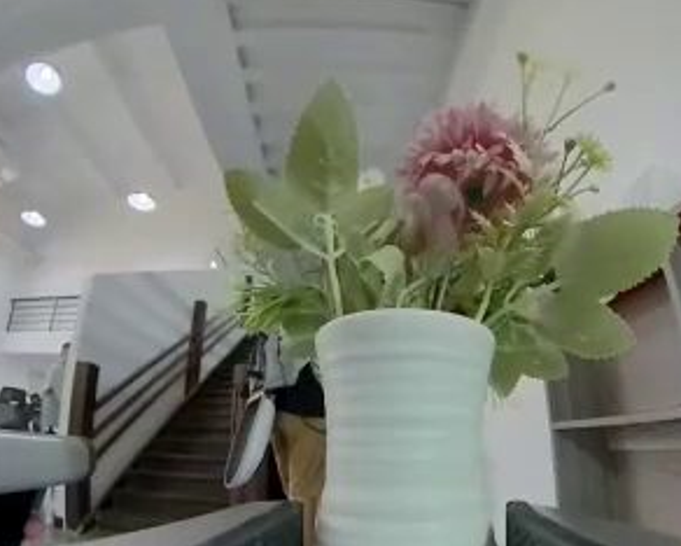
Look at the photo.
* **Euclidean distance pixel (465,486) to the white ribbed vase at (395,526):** 0.8 in
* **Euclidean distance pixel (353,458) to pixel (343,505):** 0.5 in
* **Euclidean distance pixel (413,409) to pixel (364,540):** 1.4 in
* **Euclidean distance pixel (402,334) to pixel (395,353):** 0.2 in
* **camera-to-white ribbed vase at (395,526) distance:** 2.7 in
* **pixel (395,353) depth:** 3.3 in
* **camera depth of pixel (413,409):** 3.1 in
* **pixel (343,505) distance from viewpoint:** 3.0 in
